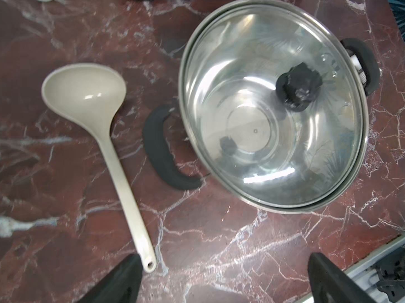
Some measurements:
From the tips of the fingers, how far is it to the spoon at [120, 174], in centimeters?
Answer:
22.7 centimeters
